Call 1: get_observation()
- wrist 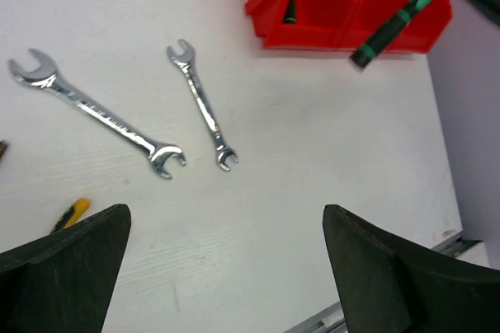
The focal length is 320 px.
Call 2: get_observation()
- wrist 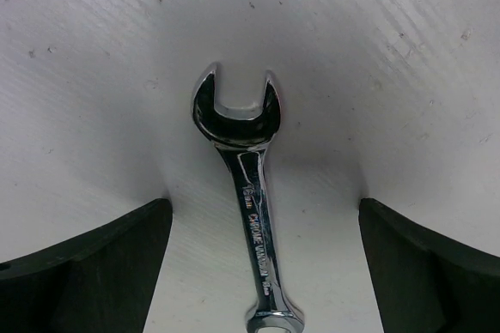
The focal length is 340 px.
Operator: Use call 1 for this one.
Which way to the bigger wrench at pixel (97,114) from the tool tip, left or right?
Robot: Left
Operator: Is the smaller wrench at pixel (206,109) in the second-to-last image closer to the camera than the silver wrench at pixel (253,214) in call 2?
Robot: No
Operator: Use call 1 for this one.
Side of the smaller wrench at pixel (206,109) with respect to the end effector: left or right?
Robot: Left
